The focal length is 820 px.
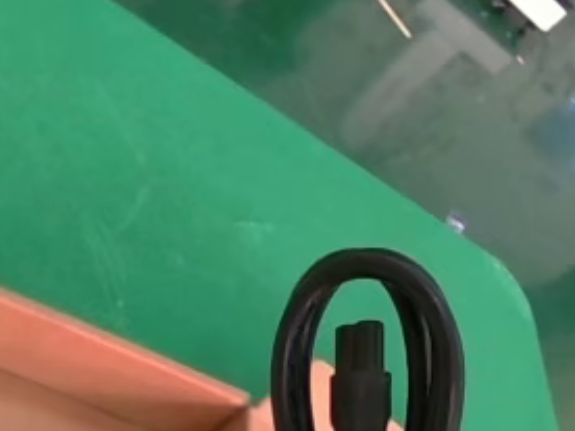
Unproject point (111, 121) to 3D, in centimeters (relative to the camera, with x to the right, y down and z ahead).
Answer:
(-11.6, -6.1, 55.9)

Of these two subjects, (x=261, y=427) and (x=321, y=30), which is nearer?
(x=261, y=427)

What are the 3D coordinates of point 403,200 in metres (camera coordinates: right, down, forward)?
(0.104, -0.012, 0.731)

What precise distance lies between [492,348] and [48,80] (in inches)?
15.95

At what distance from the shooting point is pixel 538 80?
368.5 centimetres

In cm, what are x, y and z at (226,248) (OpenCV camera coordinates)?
(-4.0, 2.3, 55.0)

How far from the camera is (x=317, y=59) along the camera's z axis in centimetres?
255.5

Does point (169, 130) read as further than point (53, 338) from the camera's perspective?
Yes

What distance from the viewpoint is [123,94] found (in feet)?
1.917

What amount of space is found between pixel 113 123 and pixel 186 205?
0.238 feet

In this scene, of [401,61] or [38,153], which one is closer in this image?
[38,153]

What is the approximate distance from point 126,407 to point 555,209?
2.705 metres

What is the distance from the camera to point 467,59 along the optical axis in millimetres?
3315

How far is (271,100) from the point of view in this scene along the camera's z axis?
7.350ft

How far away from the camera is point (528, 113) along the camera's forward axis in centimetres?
333.4

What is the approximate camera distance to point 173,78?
0.634 meters

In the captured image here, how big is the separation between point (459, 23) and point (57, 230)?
326.2 centimetres

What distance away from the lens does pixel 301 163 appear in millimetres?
666

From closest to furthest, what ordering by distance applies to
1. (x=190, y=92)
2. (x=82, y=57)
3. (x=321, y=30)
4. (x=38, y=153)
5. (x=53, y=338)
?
(x=53, y=338), (x=38, y=153), (x=82, y=57), (x=190, y=92), (x=321, y=30)

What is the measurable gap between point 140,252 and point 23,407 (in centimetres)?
13.6

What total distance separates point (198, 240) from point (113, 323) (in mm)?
103

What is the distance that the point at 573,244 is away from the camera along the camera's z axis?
2.804 metres

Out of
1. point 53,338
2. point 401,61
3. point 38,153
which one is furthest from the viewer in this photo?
point 401,61
